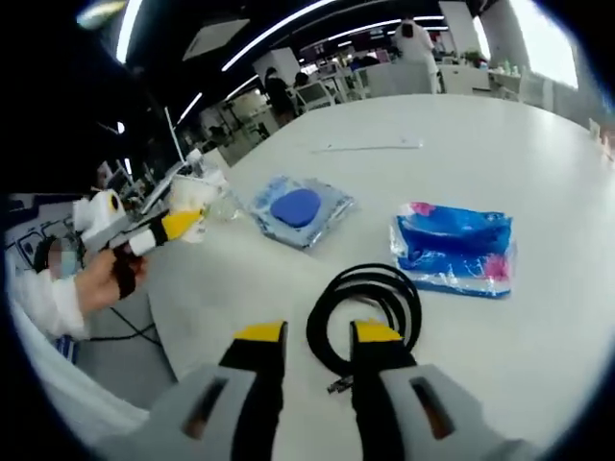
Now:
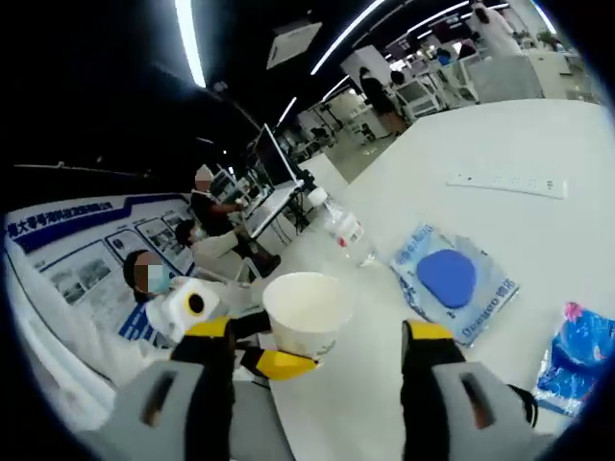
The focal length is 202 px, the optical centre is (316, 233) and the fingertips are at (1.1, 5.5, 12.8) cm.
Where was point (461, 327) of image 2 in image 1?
[306, 235]
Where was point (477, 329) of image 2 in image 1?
[318, 233]
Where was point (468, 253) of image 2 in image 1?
[314, 188]
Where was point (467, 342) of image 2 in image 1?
[309, 243]
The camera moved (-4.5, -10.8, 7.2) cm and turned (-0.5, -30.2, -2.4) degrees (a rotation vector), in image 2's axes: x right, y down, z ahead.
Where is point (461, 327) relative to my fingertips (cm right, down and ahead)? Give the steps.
Match in image 1: (306, 235)
Lens distortion: too large to triangulate
Depth ~ 17.4 cm
Right of the camera ~ 17.3 cm
Down from the camera ~ 11.1 cm
From the fingertips = (right, down, depth) - fingertips = (17.3, 11.1, 17.4) - (1.1, 5.5, 12.8) = (16.2, 5.6, 4.6) cm
Between the fingers? no
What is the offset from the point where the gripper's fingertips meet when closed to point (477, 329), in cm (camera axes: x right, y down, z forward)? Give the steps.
Match in image 1: (318, 233)
Lens distortion: too large to triangulate
Depth ~ 15.0 cm
Right of the camera ~ 17.8 cm
Down from the camera ~ 10.7 cm
From the fingertips = (right, down, depth) - fingertips = (17.8, 10.7, 15.0) - (1.1, 5.5, 12.8) = (16.7, 5.2, 2.2) cm
Between the fingers? no
